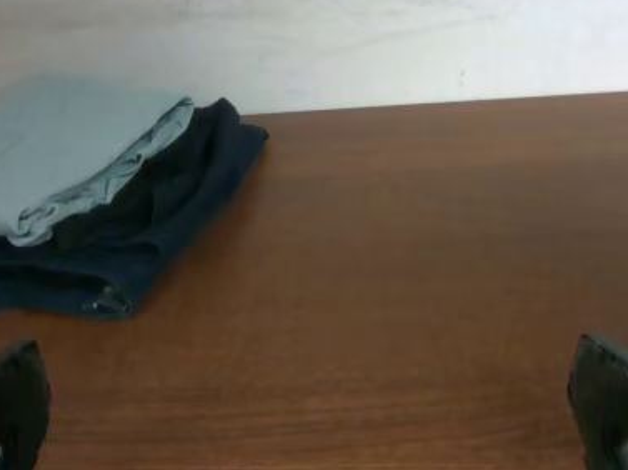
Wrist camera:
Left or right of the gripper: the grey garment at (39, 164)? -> Left
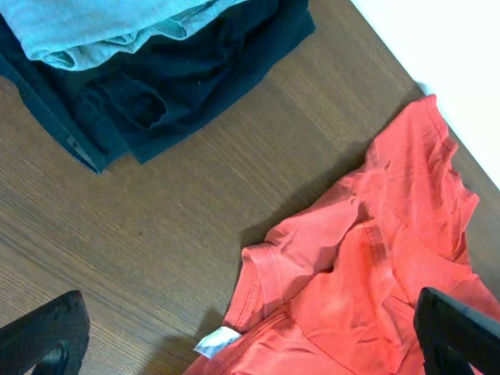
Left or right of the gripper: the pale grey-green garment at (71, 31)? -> Left
